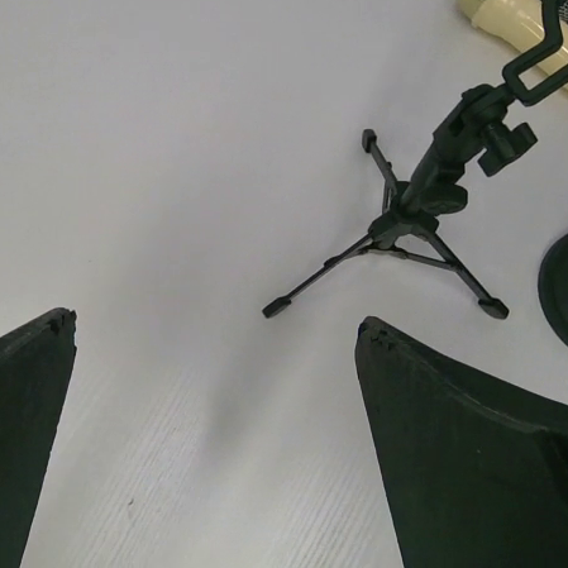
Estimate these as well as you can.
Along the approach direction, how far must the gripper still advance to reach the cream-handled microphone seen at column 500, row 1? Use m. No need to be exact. around 0.35m
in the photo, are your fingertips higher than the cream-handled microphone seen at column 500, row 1 no
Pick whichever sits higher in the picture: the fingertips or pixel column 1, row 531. the fingertips
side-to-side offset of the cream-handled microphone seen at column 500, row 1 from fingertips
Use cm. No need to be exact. 23cm right
